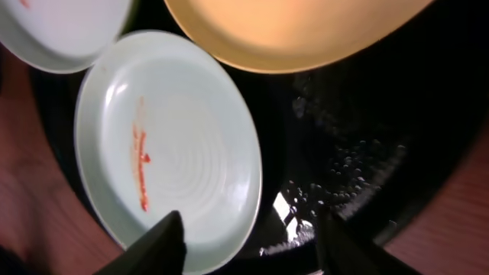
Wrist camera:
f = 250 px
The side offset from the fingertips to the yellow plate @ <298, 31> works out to 3.1 cm to the right.
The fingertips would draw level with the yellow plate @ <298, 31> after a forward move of 7.7 cm.
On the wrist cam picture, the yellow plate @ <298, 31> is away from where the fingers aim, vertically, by 6.7 cm up.
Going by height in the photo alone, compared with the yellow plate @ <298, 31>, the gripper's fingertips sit lower.
